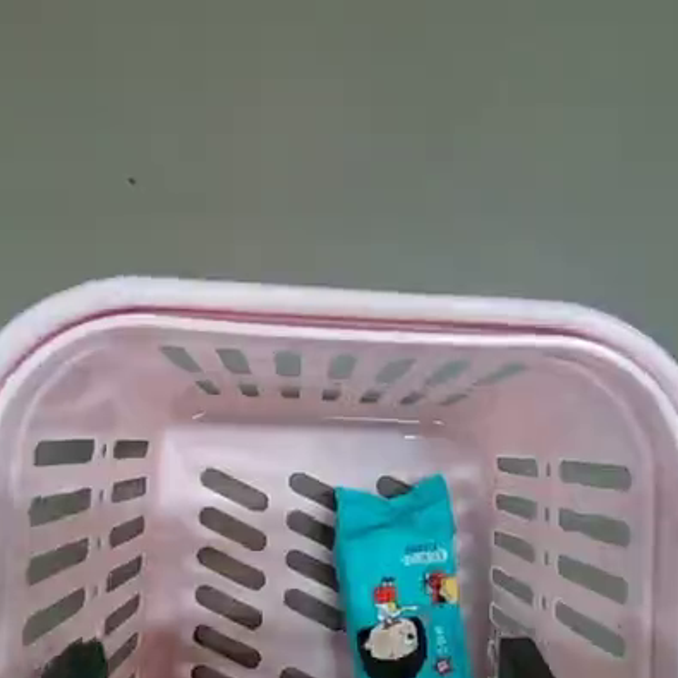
left or right to line up w/ the small teal snack at (x=395, y=544)? right
I want to know how far the small teal snack at (x=395, y=544) is from the camera. Use meters. 0.287
